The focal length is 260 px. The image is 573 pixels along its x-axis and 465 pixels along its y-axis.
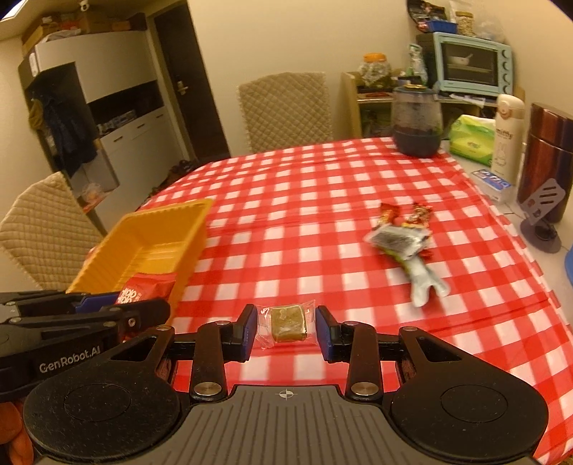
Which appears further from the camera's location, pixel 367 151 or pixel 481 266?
pixel 367 151

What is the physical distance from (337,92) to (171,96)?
2.421m

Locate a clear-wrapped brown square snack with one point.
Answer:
(288, 323)

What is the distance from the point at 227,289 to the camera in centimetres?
34.9

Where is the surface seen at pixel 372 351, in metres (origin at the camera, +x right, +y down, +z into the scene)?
(0.027, 0.032, 0.075)

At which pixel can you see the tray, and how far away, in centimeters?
(200, 214), 39.0 centimeters

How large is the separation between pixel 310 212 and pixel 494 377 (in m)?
0.409

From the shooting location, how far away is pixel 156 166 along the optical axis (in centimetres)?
261.2

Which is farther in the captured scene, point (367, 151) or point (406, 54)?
point (406, 54)

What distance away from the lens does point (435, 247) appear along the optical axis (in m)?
0.328

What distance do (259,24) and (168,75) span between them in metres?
2.202

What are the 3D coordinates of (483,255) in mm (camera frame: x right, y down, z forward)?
(271, 12, 294)

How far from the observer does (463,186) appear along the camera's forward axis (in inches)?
16.26

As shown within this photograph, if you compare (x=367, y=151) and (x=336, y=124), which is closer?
(x=367, y=151)

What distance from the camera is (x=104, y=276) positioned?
0.383m

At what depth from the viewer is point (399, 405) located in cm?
4.9

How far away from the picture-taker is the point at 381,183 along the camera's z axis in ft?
1.593

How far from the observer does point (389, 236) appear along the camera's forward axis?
322 millimetres

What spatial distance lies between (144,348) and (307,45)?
1518mm
